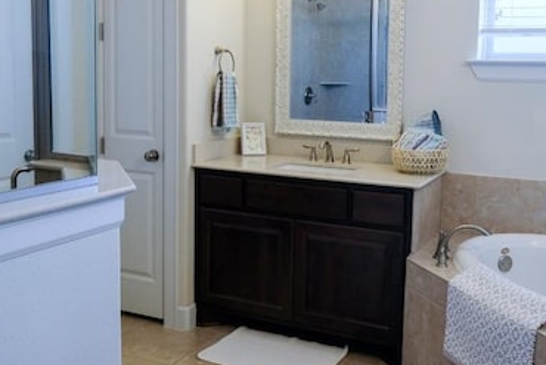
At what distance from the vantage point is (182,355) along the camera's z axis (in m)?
2.94

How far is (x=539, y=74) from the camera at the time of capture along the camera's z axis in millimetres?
2804

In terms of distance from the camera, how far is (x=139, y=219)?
324 cm

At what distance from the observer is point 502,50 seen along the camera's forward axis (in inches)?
115

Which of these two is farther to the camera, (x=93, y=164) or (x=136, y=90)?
(x=136, y=90)

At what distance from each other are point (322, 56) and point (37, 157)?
188 cm

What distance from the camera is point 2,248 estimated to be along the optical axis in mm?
1369

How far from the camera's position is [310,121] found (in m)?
3.41

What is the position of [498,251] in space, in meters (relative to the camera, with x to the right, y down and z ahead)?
(1.02, 0.31, 2.71)

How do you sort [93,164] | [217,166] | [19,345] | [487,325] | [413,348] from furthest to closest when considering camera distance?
[217,166] → [413,348] → [487,325] → [93,164] → [19,345]

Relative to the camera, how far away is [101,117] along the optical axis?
323 cm

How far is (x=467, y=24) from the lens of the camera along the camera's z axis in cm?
294

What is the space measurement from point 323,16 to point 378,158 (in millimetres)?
839

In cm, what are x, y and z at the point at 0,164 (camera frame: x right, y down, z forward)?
(-77, -5, 177)

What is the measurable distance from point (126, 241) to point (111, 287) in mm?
1635

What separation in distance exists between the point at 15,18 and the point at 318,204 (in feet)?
4.94

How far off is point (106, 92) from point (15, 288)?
194 cm

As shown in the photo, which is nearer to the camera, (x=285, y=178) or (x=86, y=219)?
(x=86, y=219)

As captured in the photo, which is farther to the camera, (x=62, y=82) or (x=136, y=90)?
(x=136, y=90)

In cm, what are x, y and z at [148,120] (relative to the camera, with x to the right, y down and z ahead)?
(-64, -32, 313)

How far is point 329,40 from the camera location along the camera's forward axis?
326 centimetres

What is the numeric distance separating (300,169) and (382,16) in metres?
0.92

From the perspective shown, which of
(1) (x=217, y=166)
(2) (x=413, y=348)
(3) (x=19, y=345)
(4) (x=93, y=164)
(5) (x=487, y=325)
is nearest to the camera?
(3) (x=19, y=345)
